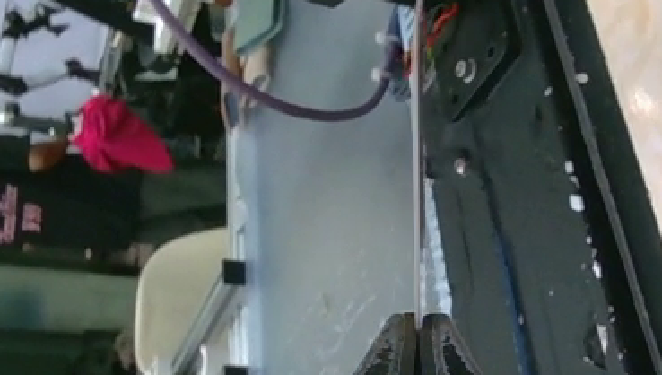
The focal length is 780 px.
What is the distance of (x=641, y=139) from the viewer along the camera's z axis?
0.304 m

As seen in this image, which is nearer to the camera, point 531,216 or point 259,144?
point 531,216

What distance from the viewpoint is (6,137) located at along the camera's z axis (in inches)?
118.16

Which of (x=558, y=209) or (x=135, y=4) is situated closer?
(x=558, y=209)

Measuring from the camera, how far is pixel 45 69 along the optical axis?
3.581m

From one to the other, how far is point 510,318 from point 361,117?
0.215m

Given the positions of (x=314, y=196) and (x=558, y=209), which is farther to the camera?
(x=314, y=196)

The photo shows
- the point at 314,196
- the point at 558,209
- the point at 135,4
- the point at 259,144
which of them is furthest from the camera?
the point at 135,4

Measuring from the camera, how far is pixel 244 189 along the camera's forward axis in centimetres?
90.9

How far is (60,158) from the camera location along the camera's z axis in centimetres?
300.8

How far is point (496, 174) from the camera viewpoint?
40.2cm

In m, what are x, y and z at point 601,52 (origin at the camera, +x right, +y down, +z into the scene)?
(0.123, -0.061, 0.340)

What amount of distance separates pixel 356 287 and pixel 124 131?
267.6 centimetres

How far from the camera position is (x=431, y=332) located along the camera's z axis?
128 mm

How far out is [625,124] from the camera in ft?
1.049

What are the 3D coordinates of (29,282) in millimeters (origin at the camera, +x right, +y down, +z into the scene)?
(-1751, 568, 4831)

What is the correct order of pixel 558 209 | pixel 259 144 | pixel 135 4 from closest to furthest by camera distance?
pixel 558 209
pixel 259 144
pixel 135 4

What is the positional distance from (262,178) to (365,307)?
1.113 feet

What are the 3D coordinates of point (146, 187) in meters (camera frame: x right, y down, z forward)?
(-0.706, 0.004, 3.162)

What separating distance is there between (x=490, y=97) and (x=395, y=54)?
0.129 meters

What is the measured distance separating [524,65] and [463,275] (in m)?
0.115

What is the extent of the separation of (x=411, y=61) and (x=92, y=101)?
276.6 centimetres

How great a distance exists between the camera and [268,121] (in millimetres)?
856
